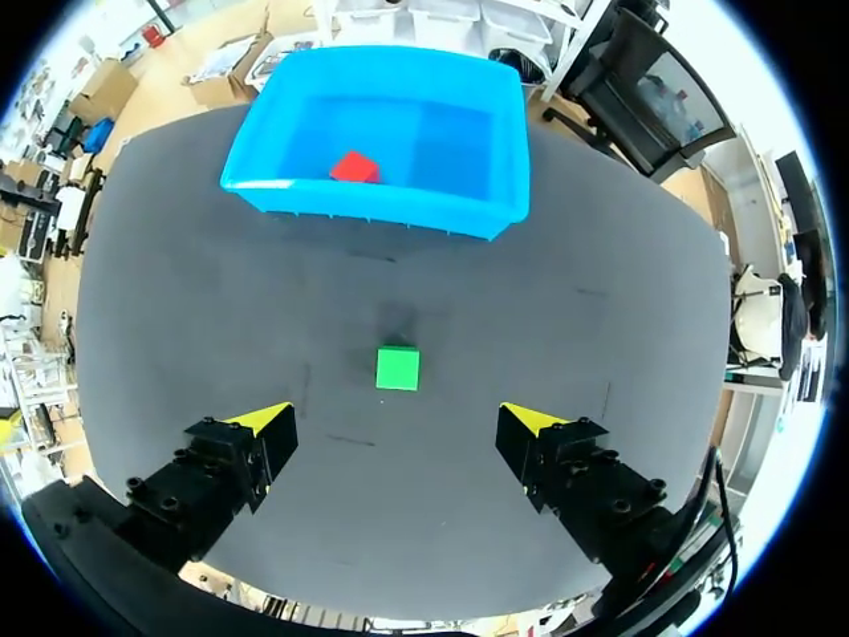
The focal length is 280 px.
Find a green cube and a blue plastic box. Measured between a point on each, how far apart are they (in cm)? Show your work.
Green cube: at (399, 368), depth ≈ 19.7 cm
Blue plastic box: at (378, 211), depth ≈ 20.4 cm
Difference in the image plane ≈ 11.8 cm
Depth difference = 20.4 − 19.7 = 0.7 cm
Straight-line distance = √(difference in the image plane² + depth difference²) = √(11.8² + 0.7²) = 11.8 cm
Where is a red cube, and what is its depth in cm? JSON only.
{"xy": [354, 167], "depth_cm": 20.3}
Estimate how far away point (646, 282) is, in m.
0.23
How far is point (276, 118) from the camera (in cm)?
20.1
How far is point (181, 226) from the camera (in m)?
0.23
